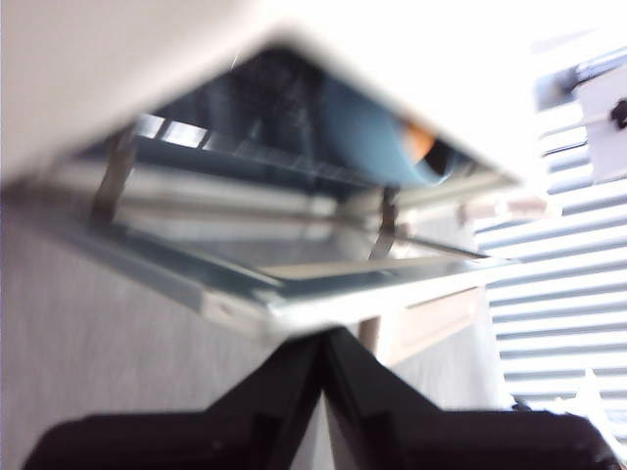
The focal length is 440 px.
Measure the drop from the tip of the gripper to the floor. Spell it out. eighteen centimetres
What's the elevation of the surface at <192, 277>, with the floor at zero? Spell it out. fifteen centimetres
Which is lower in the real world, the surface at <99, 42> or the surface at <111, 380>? the surface at <111, 380>
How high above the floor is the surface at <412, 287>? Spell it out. eighteen centimetres
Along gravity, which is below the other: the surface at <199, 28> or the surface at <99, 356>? the surface at <99, 356>
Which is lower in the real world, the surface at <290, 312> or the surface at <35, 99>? the surface at <35, 99>
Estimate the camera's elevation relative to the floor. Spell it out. twenty-five centimetres
